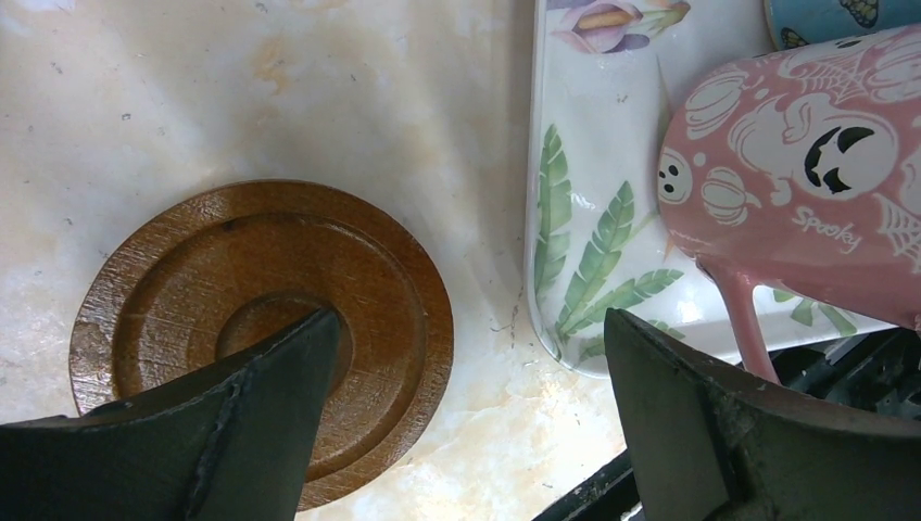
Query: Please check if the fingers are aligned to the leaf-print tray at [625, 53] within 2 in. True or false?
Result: false
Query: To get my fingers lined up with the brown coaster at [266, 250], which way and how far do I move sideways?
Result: left by 2.4 in
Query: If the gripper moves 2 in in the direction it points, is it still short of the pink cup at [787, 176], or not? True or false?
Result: false
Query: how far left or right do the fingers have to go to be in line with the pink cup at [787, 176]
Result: right by 3.6 in
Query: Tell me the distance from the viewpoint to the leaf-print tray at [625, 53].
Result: 6.8 in
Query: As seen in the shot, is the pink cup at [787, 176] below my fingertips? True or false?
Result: false
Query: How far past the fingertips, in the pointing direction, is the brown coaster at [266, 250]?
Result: 0.4 in
